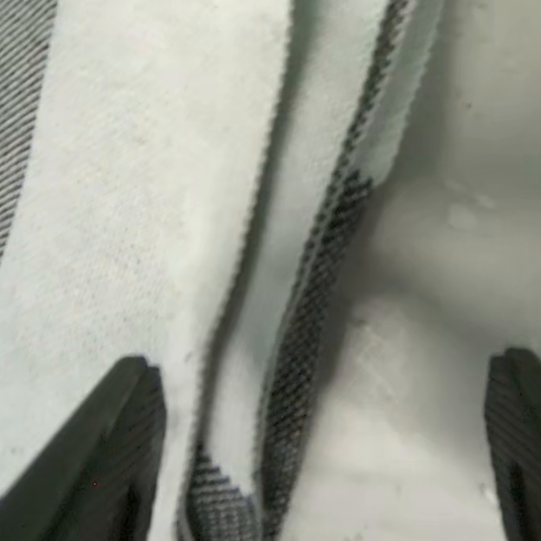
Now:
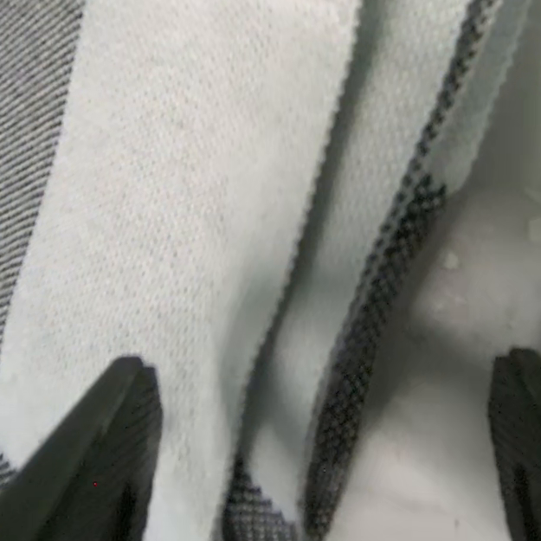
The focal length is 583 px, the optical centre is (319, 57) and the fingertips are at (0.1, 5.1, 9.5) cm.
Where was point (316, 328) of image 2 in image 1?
[264, 314]
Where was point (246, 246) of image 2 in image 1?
[201, 246]
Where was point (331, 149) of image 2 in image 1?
[270, 151]
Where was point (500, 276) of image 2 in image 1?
[425, 257]
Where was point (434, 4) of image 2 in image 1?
[353, 22]
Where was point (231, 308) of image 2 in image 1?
[189, 304]
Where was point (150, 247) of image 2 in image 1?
[115, 256]
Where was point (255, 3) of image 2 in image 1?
[203, 27]
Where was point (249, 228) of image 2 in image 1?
[204, 229]
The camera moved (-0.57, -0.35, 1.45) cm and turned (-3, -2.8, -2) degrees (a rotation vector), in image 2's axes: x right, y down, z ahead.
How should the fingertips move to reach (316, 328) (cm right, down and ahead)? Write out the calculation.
In image 1: (264, 314)
Lens distortion: small
Corrected for the turn = (264, 314) rotated by (3, 2.8, 2) degrees = (285, 276)
Shift in y = 276 - 328 = -52 px
Pixels from centre = 276 - 57 = 219 px
Depth = (focal length * move down - pixels from centre * move ahead) / shift = (583 * (-0.35) - 219 * 1.45) / (-52) = (-204.05 - 317.55) / (-52) = -521.6 / (-52) = 10.0 cm
Right of the camera ≈ -0.1 cm
Down from the camera ≈ 4.3 cm
Offset = (right, down, depth) - fingertips = (-0.1, 4.3, 10.0) - (0.1, 5.1, 9.5) = (-0.2, -0.8, 0.5) cm
Would the fingertips close on that exact spot? maybe
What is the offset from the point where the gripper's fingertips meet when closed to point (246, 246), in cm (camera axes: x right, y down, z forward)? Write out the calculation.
In image 1: (201, 246)
Lens distortion: small
Corrected for the turn = (201, 246) rotated by (3, 2.8, 2) degrees = (226, 208)
Shift in y = 208 - 246 = -38 px
Pixels from centre = 208 - 57 = 151 px
Depth = (focal length * move down - pixels from centre * move ahead) / shift = (583 * (-0.35) - 151 * 1.45) / (-38) = (-204.05 - 218.95) / (-38) = -423 / (-38) = 11.1 cm
Right of the camera ≈ -1.4 cm
Down from the camera ≈ 3.4 cm
Offset = (right, down, depth) - fingertips = (-1.4, 3.4, 11.1) - (0.1, 5.1, 9.5) = (-1.5, -1.7, 1.6) cm
Would the fingertips close on that exact spot? no
